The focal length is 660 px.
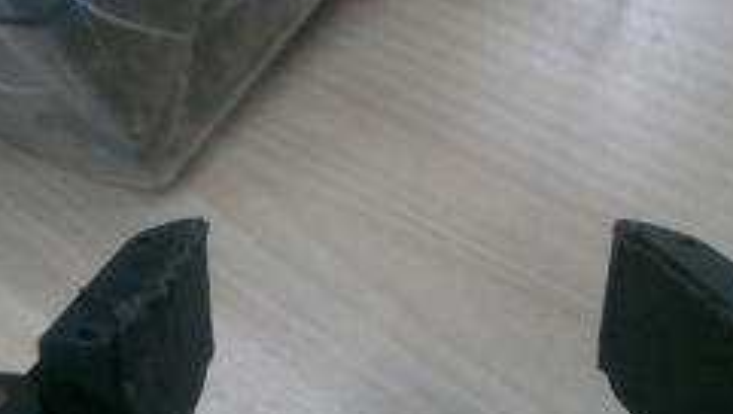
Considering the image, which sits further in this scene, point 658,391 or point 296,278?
point 296,278

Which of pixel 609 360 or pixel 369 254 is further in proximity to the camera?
pixel 369 254

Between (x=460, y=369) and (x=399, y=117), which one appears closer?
(x=460, y=369)

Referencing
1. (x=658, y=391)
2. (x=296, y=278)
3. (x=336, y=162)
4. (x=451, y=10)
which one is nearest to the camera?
(x=658, y=391)

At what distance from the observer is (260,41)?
16.9 cm

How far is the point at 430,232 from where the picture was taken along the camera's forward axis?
0.537 feet

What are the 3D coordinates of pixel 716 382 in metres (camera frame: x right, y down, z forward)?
(0.039, 0.019, 0.074)

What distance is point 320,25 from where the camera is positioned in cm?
20.6

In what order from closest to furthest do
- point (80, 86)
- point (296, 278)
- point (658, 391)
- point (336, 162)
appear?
point (658, 391)
point (80, 86)
point (296, 278)
point (336, 162)

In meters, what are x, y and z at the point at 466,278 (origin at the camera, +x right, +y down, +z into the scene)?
(0.023, 0.017, 0.157)

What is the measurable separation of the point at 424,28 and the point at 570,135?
5.7cm

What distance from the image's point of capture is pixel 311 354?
143 mm

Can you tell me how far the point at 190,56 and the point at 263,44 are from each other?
0.090 feet

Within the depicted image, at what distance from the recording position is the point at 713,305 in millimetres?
75

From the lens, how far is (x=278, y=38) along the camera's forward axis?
175 millimetres

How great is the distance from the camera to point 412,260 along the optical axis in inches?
6.24

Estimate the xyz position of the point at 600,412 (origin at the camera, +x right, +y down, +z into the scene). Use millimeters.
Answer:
(49, 43, 140)

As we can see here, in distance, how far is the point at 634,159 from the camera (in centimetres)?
18.2

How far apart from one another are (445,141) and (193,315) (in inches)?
4.21

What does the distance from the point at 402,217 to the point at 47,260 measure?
0.09 meters

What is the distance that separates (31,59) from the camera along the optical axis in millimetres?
128

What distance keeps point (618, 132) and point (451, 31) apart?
0.06 m

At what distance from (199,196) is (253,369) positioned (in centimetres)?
4.9
